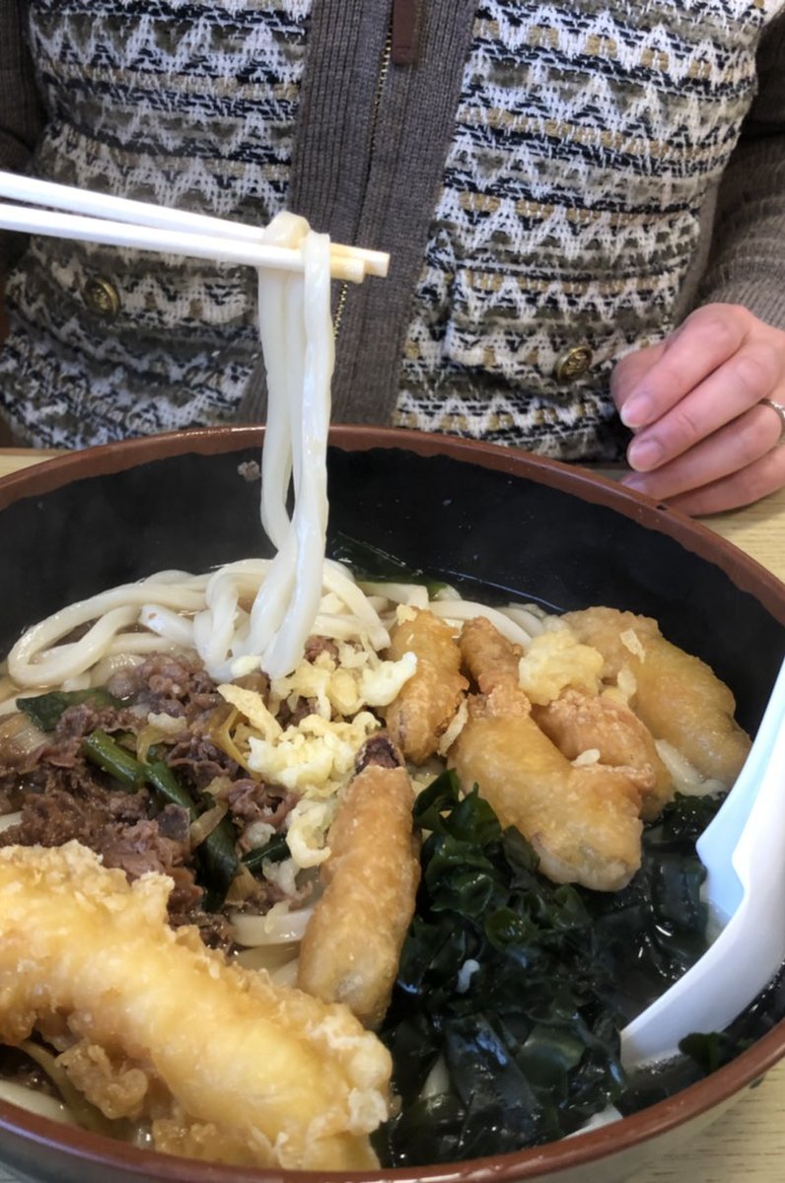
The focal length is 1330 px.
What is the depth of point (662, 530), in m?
0.428
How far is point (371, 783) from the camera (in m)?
0.359
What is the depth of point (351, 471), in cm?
45.6
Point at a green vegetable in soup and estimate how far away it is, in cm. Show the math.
Position in the image: (527, 982)
Endpoints: (406, 1163), (679, 800)
Apparent span = sqrt((679 - 406)^2 + (1163 - 800)^2) = 454 px
Real span ≈ 11.0 cm
Depth = focal length * real span / apparent span = 1330 * 11.0 / 454 = 32.2 cm
